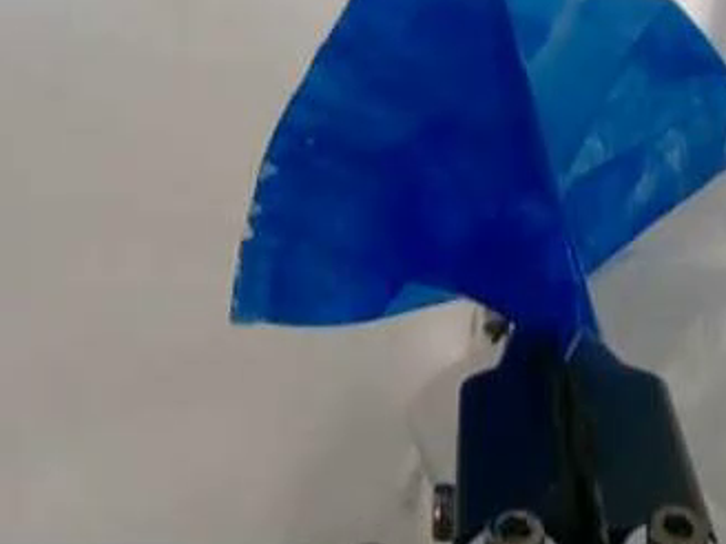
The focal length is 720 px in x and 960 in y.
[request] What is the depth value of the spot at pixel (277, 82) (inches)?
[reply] 15.9 in.
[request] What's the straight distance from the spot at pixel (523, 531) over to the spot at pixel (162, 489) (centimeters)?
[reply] 49.2 cm.
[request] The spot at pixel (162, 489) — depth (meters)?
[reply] 0.544 m.
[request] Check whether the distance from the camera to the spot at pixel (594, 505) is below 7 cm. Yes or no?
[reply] No.
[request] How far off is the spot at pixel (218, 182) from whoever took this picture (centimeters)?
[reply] 43.6 cm.
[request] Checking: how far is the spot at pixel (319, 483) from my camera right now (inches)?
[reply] 21.8 in.
